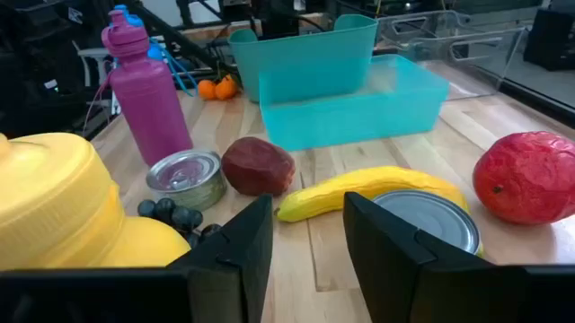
Filling the blank in 'the red round fruit at pixel (524, 171) is to the ___ of the yellow bottle at pixel (68, 229)', which word makes it true, left or right?
right
Moving straight from the camera at a steady speed, which of the yellow bottle at pixel (68, 229) or the red round fruit at pixel (524, 171) would be reached sooner?
the yellow bottle
If the two were slid sideways, each keeping its distance from the camera, until they overlapped in the picture, which of the yellow bottle at pixel (68, 229) or the red round fruit at pixel (524, 171) would be on top?
the yellow bottle
With the origin at the yellow bottle at pixel (68, 229) and x increasing to the left in the image, is the red round fruit at pixel (524, 171)'s x coordinate positive or negative?
negative
